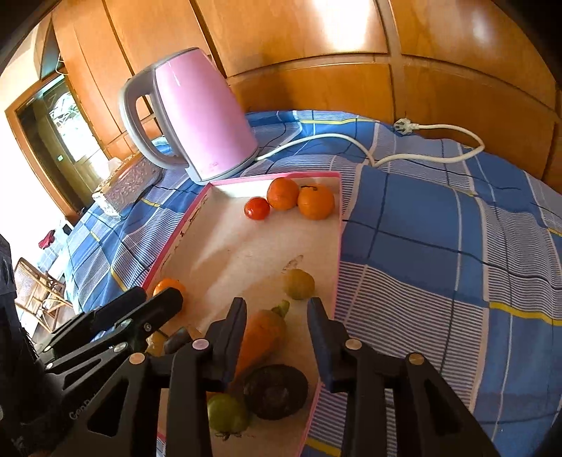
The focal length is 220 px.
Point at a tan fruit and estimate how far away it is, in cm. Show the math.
Pixel: (299, 283)
Edges: (283, 284), (314, 284)
Apparent span = 314 - 283 = 31 px
Physical span: about 2.5 cm
Depth = focal length * physical span / apparent span = 220 * 2.5 / 31 = 17.7 cm
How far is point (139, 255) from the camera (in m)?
0.28
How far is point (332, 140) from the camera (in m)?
0.35
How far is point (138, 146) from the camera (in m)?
0.25
